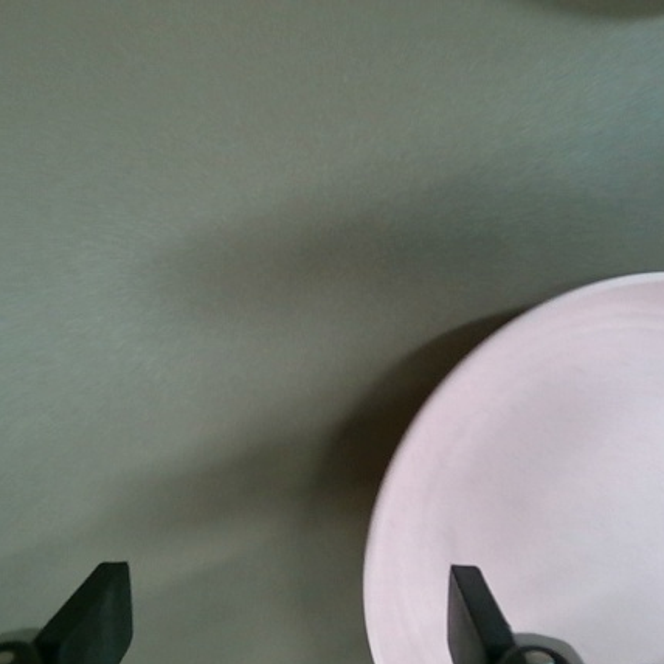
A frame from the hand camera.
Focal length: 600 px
In the pointing direction, the distance still to close between the jaws and the pink plate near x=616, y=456 is 0.063 m.
In the wrist camera image, the vertical offset of the pink plate from the gripper's pointing line is 0.028 m up.
Laterally, the pink plate lies away from the gripper tips by 0.119 m to the right.
